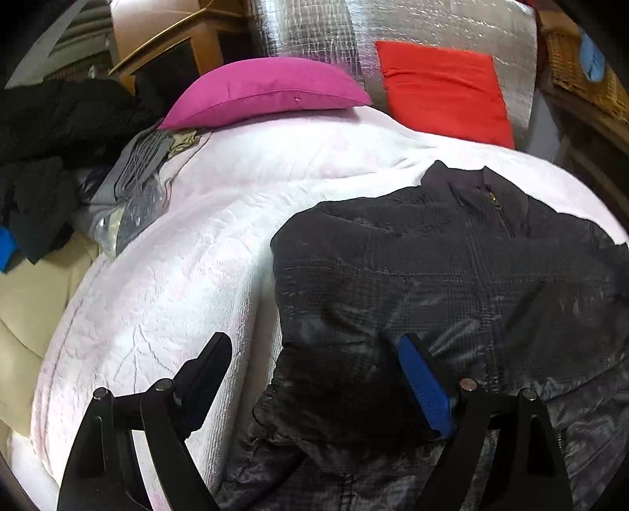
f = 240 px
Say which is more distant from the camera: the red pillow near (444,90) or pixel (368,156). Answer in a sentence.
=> Of the red pillow near (444,90) and pixel (368,156), the more remote from the camera is the red pillow near (444,90).
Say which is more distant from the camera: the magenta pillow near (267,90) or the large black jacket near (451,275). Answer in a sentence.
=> Of the magenta pillow near (267,90) and the large black jacket near (451,275), the more remote from the camera is the magenta pillow.
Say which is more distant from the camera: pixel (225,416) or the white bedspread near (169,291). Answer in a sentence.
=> Of pixel (225,416) and the white bedspread near (169,291), the more remote from the camera is the white bedspread near (169,291).
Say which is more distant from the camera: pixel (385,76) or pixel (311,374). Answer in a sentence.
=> Of pixel (385,76) and pixel (311,374), the more remote from the camera is pixel (385,76).
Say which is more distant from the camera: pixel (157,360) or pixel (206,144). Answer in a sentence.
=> Of pixel (157,360) and pixel (206,144), the more remote from the camera is pixel (206,144).
